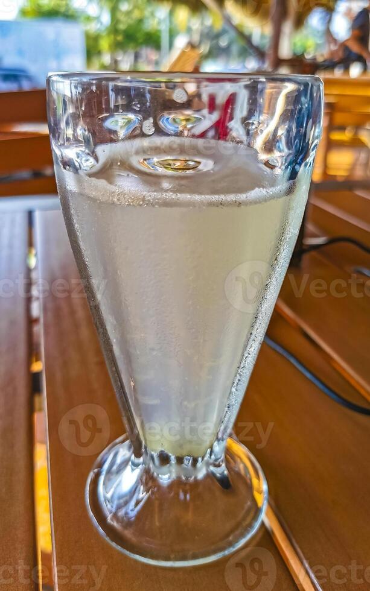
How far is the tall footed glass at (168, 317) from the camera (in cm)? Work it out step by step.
Opposite edges: (183, 72), (183, 565)
Physical size ≈ 16.4 cm
Size in the image = 565 − 72 = 493 px
Focal length ≈ 480 px
Distance = focal length × physical size / size in the image = 480 × 16.4 / 493 = 16.0 cm
